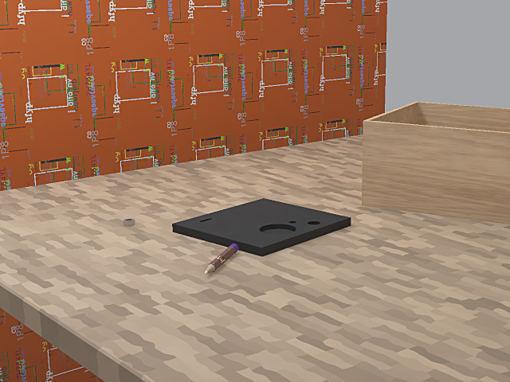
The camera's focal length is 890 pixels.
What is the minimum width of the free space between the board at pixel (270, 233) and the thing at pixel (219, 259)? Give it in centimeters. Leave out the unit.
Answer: 0.5
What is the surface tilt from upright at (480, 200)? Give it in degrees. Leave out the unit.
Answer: 0
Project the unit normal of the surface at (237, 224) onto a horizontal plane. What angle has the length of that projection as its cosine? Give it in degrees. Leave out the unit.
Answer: 90
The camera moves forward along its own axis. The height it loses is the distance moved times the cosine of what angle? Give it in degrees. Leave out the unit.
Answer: 76
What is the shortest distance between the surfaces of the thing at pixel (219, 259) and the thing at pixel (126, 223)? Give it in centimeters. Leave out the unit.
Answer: 16.9
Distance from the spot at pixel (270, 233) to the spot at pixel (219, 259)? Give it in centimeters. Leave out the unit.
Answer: 12.4
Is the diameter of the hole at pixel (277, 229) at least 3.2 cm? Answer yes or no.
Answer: yes
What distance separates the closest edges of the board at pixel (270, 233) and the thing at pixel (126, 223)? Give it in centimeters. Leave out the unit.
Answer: 6.0
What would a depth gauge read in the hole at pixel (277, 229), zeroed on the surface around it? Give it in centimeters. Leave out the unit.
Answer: 0.6
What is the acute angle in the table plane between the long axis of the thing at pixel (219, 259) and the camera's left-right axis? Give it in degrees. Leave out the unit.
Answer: 72
